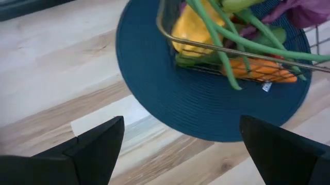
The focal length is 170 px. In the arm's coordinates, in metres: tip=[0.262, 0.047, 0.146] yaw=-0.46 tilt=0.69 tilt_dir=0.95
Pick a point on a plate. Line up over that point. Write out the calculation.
Plate: at (206, 113)
Where the gripper would land: (160, 139)
Offset right in the image ≈ 0.076 m
Offset up in the image ≈ 0.042 m
Image right, in the arm's axes = (cos(yaw), sin(yaw)) = (cos(-0.46), sin(-0.46)) = (0.896, -0.444)
Image up, in the arm's axes = (-sin(yaw), cos(yaw)) = (0.444, 0.896)
Move = offset right × image right + offset up × image up = 0.076 × (0.896, -0.444) + 0.042 × (0.444, 0.896) = (0.087, 0.004) m
New position = tip + move = (0.262, 0.047) + (0.087, 0.004) = (0.349, 0.051) m
Length of the move = √(0.087² + 0.004²) = 0.087 m
Lined up to begin with (within 0.02 m)? 0.087 ≥ 0.02, so no
